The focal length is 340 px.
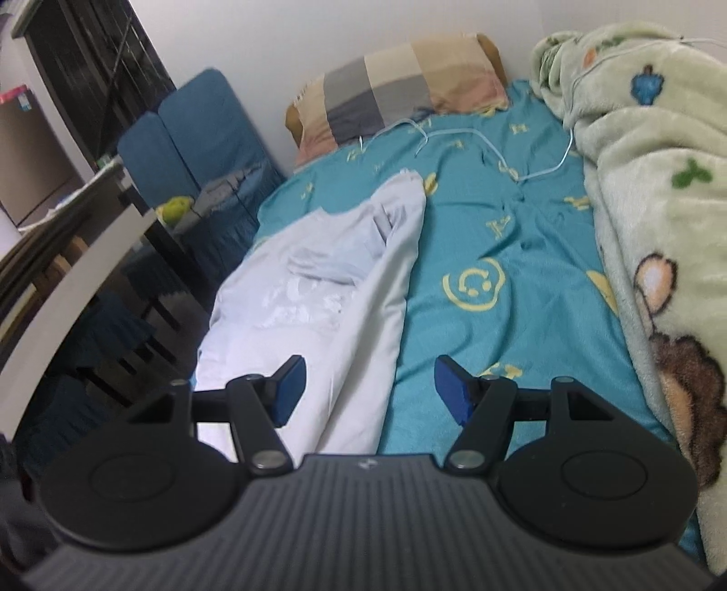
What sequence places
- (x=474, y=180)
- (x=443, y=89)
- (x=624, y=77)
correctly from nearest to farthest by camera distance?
(x=624, y=77), (x=474, y=180), (x=443, y=89)

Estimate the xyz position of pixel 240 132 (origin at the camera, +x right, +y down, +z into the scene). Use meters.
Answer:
(-0.570, -0.663, 1.317)

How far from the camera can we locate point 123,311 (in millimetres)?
1101

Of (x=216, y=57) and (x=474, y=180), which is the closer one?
(x=474, y=180)

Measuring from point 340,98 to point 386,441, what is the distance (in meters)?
1.07

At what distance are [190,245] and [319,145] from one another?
1.995ft

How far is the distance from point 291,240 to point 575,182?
52.7 centimetres

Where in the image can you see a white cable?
(497,152)

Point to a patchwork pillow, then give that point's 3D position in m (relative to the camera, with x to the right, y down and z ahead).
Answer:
[409, 86], at (0.128, -0.626, 0.948)

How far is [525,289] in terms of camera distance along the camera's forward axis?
35.6 cm

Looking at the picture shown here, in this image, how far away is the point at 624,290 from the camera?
0.801ft

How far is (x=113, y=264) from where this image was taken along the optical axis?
2.234 feet

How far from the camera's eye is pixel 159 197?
1373mm

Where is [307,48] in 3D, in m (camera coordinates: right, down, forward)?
(-0.248, -0.933, 1.101)

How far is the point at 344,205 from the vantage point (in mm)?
703

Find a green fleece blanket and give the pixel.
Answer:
(658, 204)

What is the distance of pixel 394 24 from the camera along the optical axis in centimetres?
101.5

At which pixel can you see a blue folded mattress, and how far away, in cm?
[196, 136], 127.4 cm

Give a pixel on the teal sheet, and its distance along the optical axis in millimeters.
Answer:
(500, 254), 409 millimeters

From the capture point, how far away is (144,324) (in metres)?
1.19

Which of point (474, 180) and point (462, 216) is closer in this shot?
point (462, 216)

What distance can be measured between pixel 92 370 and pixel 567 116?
1.59m
